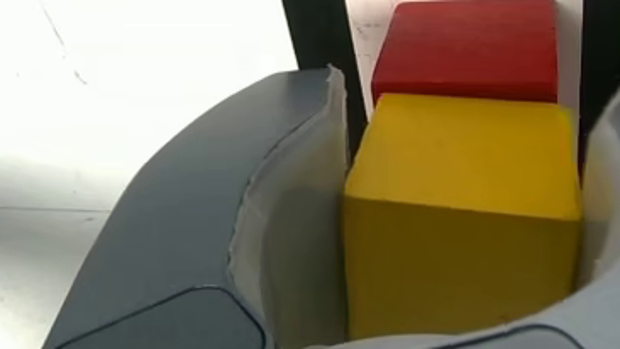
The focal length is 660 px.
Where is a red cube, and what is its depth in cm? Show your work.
Location: (471, 49)
Endpoints: (380, 50), (558, 50)
Span in the image = 558 - 380 = 178 px
Actual span ≈ 4.0 cm
Depth = focal length × actual span / span in the image = 660 × 4.0 / 178 = 14.8 cm
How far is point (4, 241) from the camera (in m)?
0.286
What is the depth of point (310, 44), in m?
0.191
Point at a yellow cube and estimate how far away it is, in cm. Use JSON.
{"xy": [463, 214], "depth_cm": 10.9}
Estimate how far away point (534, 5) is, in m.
0.165
